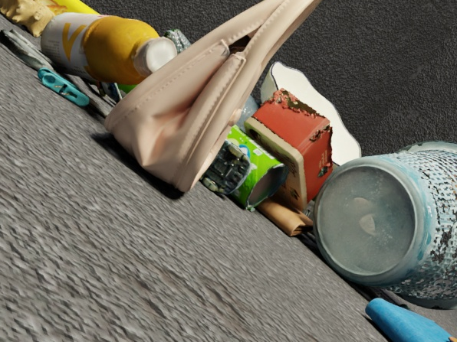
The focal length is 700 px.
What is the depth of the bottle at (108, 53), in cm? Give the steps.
Opposite edges: (40, 38), (176, 54)
Physical span ~ 13.9 cm
Apparent span = sqrt((176 - 40)**2 + (54 - 38)**2) = 137 px
Depth = focal length * physical span / apparent span = 700 * 13.9 / 137 = 71.0 cm
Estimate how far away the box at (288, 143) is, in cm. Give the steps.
Opposite edges: (245, 121), (327, 178)
Physical span ~ 12.4 cm
Apparent span = sqrt((327 - 245)**2 + (178 - 121)**2) = 100 px
Depth = focal length * physical span / apparent span = 700 * 12.4 / 100 = 86.8 cm
